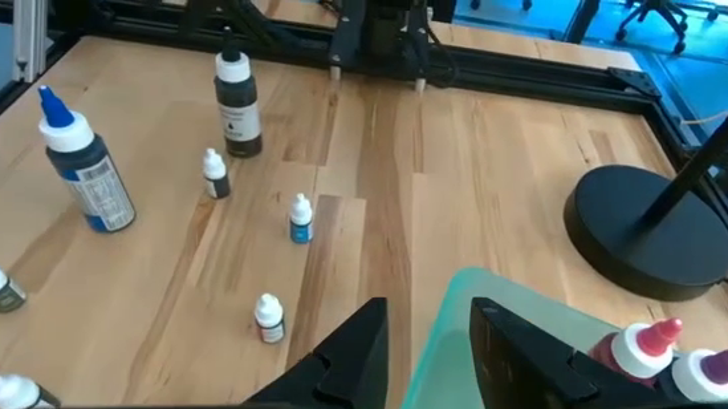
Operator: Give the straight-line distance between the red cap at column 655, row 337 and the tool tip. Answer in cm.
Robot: The gap from the gripper tips to the red cap at column 655, row 337 is around 17.5 cm.
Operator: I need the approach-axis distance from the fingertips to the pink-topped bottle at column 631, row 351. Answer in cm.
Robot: The axial distance from the jaws to the pink-topped bottle at column 631, row 351 is 9.8 cm.
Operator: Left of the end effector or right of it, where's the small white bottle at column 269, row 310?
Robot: In this image, the small white bottle at column 269, row 310 sits on the gripper's left.
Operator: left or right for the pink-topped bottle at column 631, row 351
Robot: Measured against the claw, the pink-topped bottle at column 631, row 351 lies right.
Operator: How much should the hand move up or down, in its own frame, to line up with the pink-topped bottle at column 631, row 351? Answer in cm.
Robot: The gripper's vertical error to the pink-topped bottle at column 631, row 351, expressed in its own frame, is 8.0 cm down.
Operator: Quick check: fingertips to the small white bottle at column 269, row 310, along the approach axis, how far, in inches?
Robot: The fingertips would draw level with the small white bottle at column 269, row 310 after a forward move of 6.0 in.
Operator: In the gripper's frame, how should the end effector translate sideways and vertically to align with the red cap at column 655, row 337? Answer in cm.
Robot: To line the gripper up with the red cap at column 655, row 337 in its own frame, it should move 12.7 cm right and 7.1 cm down.
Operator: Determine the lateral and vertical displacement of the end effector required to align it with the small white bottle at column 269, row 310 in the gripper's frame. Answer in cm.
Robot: To center the small white bottle at column 269, row 310 on the tool axis, the gripper moves 9.1 cm left and 8.6 cm down.
